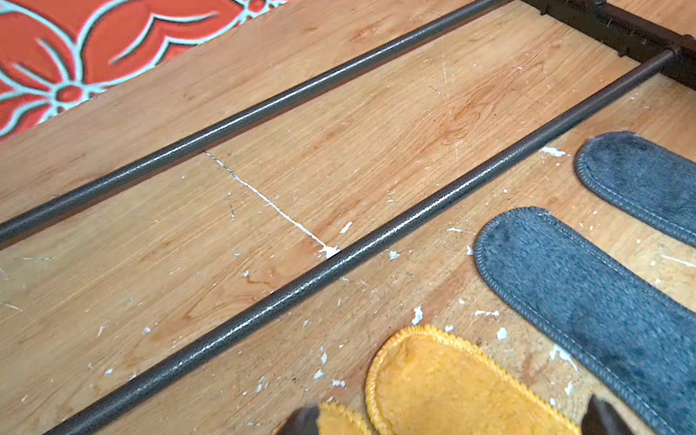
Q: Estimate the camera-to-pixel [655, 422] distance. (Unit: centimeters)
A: roughly 16.1cm
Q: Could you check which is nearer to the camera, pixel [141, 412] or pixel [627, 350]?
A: pixel [627, 350]
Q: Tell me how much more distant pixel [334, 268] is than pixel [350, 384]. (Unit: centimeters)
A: roughly 3.4cm
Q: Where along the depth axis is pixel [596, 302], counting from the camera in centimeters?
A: roughly 19.2cm
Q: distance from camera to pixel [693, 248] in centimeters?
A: roughly 19.6cm
